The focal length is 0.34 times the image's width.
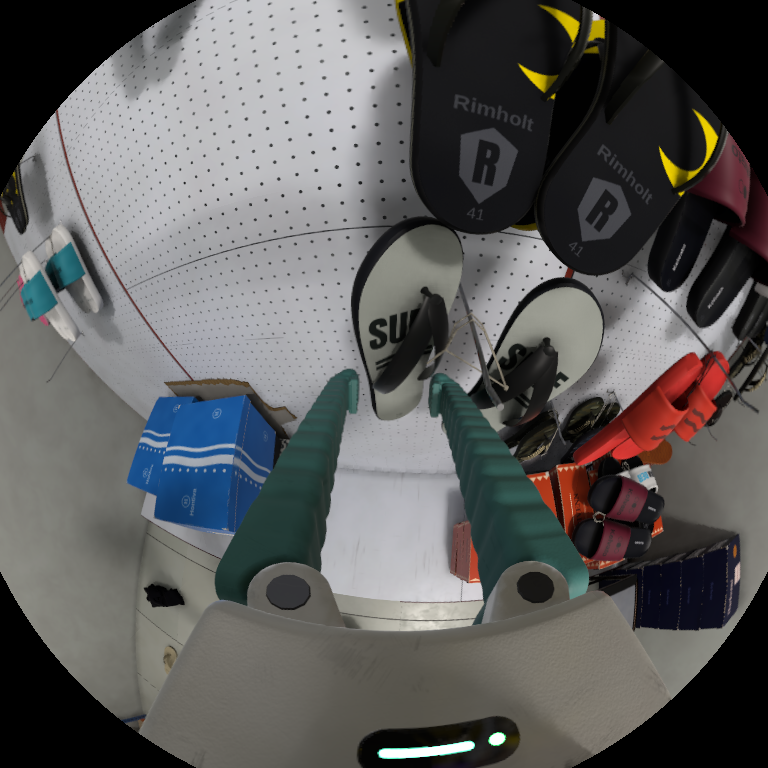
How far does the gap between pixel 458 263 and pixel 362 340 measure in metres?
0.101

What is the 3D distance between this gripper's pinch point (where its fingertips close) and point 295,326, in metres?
0.255

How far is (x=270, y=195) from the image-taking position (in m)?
0.253

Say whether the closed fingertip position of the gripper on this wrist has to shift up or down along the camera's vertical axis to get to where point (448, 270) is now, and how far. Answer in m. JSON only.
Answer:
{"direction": "up", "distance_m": 0.099}

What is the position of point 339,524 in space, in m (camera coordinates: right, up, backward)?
(-0.187, -0.589, -0.959)

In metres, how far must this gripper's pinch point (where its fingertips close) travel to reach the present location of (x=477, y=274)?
0.210

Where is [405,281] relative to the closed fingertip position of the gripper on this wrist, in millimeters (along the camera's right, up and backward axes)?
(4, 85, 122)

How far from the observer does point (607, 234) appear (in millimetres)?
87

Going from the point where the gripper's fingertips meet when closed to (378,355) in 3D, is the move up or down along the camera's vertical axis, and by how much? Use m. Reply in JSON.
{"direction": "up", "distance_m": 0.035}

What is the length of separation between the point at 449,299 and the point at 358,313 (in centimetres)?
8.3

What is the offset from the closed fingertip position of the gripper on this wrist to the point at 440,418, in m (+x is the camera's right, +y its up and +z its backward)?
(0.139, -0.083, -0.368)

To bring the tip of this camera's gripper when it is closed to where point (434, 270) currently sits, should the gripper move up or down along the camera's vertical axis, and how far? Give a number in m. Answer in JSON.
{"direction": "up", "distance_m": 0.096}

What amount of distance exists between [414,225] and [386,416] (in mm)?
236

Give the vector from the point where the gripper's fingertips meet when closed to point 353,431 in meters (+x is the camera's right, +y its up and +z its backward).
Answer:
(-0.106, -0.137, -0.479)

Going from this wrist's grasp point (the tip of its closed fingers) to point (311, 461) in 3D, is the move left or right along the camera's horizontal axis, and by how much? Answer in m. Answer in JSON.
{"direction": "left", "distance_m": 0.042}

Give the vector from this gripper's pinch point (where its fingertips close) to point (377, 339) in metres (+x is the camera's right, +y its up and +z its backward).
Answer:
(-0.018, 0.047, 0.086)

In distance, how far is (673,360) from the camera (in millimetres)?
369

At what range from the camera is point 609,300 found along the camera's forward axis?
311mm

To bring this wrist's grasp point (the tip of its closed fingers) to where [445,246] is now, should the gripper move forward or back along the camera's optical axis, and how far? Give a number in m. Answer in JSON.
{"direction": "back", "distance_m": 0.136}

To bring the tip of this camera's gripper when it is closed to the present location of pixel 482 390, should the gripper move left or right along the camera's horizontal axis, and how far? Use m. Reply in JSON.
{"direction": "right", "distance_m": 0.083}
